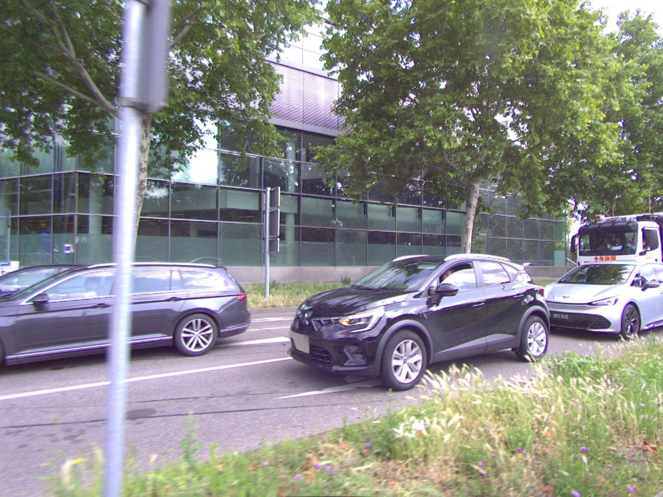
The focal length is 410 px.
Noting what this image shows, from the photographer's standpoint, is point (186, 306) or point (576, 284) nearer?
point (186, 306)

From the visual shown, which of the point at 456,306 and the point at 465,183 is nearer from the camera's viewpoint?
the point at 456,306

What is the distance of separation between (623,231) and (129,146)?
790 inches

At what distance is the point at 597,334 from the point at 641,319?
98cm

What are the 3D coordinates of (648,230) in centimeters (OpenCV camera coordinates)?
(1328, -74, 1709)

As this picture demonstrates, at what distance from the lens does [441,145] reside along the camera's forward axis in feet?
7.03

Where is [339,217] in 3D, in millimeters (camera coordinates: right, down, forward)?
(810, -2902, 39860)

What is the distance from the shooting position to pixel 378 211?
35.1 m

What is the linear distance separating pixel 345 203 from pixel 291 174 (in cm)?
554

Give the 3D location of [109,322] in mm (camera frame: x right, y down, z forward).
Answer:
(-3188, 1022, 5845)

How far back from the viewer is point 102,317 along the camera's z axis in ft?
19.0

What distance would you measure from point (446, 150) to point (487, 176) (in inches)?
792

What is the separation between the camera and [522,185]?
2869 centimetres

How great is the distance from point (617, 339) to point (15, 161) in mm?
59936

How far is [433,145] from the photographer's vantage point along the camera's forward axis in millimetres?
2287

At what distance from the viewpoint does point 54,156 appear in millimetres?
14055

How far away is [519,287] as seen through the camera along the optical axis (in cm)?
571

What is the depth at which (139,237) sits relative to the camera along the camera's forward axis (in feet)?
68.7

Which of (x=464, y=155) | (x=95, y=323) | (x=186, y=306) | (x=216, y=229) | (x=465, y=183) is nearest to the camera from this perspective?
(x=464, y=155)

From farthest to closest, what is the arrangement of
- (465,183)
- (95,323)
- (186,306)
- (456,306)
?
1. (465,183)
2. (186,306)
3. (95,323)
4. (456,306)

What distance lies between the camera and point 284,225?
2528cm

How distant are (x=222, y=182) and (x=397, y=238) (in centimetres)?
4986

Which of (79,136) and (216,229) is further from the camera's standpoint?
(216,229)
